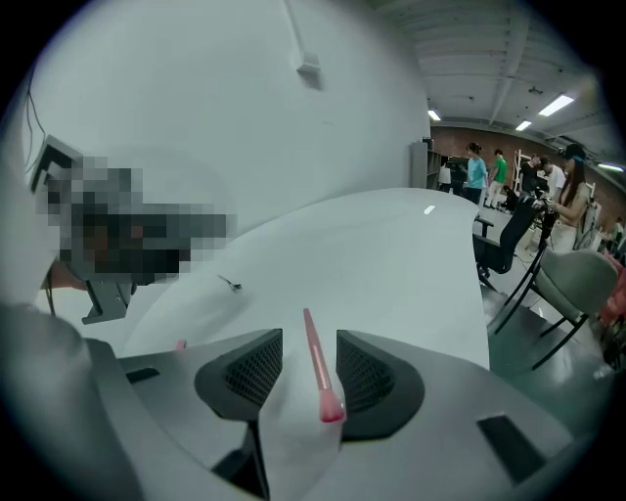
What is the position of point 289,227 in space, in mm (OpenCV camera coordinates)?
(-63, -80, 419)

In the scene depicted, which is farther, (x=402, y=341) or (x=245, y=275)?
(x=245, y=275)

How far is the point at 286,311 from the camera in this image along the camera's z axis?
0.600ft

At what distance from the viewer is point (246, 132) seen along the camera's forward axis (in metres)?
0.347

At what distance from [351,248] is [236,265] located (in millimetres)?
240

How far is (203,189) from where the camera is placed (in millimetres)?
341

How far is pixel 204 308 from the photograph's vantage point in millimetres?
205

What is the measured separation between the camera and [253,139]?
1.206 ft

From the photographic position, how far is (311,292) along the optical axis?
0.204 metres

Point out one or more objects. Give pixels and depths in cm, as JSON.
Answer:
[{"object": "thin pink stick", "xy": [317, 362], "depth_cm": 12.5}]

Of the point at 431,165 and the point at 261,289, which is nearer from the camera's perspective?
the point at 261,289

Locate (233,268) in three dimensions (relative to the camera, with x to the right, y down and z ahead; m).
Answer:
(-0.162, 0.027, 0.289)

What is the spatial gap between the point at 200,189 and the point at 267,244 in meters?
0.254

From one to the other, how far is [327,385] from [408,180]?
1.485m

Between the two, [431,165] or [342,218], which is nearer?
[342,218]

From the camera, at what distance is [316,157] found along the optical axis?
1.691ft

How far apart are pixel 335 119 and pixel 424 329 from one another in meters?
0.746

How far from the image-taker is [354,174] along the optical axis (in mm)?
669
